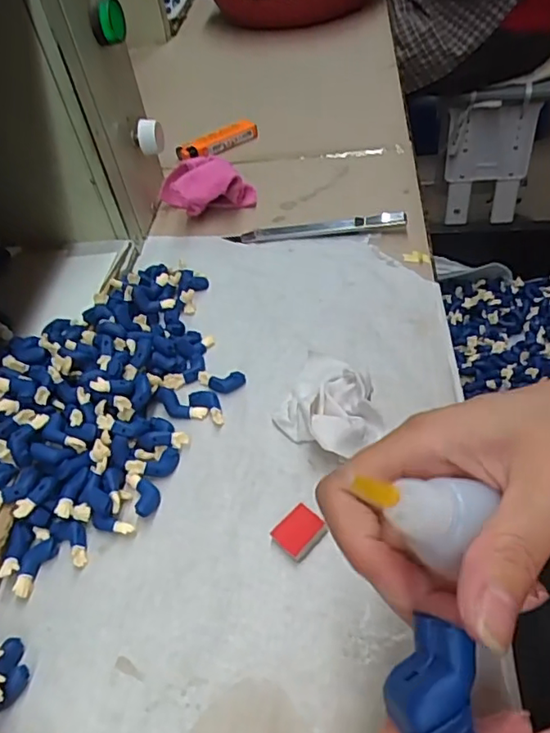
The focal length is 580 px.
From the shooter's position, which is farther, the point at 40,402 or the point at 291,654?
the point at 40,402

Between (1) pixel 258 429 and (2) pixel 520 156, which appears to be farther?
(2) pixel 520 156

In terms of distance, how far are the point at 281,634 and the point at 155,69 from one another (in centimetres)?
79.2

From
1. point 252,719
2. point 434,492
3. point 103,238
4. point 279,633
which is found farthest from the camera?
point 103,238

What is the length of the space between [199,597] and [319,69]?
0.671 metres

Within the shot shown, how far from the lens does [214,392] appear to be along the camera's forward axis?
0.341 meters

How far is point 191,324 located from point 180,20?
626 mm

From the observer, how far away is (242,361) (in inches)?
14.29

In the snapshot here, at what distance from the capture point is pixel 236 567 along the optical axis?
0.269m

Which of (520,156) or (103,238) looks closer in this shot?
(103,238)

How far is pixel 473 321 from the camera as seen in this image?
67.6cm

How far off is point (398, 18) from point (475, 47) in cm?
14.3

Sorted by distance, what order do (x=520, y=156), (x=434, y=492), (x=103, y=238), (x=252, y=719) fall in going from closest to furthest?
(x=434, y=492) → (x=252, y=719) → (x=103, y=238) → (x=520, y=156)

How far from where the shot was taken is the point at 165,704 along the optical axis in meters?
0.233

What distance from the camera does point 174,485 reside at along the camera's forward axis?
0.993 ft

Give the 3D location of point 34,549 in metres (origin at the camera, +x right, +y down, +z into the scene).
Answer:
(-0.116, 0.089, 0.281)

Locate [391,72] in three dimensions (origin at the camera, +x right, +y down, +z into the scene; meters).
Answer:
(0.135, -0.341, 0.674)

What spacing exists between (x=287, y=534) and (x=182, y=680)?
7.4 cm

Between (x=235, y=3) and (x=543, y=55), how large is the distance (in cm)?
63.5

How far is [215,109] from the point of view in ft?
2.733

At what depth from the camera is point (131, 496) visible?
0.988 ft

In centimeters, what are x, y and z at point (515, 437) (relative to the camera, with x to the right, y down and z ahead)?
(7.2, 2.1, 17.5)

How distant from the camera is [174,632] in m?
0.253
